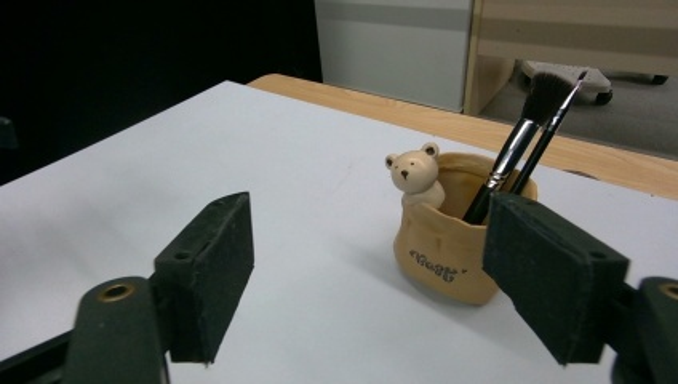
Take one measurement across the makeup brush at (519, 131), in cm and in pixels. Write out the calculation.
Physical size ≈ 8.6 cm
Edges: (471, 202), (557, 76)
Size in the image = sqrt((557 - 471)^2 + (202 - 76)^2) = 153 px
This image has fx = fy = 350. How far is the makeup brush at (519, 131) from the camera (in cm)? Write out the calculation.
Distance from the camera = focal length * physical size / size in the image = 350 * 8.6 / 153 = 19.7 cm
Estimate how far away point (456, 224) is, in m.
0.192
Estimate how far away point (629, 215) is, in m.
0.276
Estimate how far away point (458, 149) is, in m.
0.373
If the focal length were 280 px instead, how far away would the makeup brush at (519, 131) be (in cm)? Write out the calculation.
Distance from the camera = focal length * physical size / size in the image = 280 * 8.6 / 153 = 15.7 cm
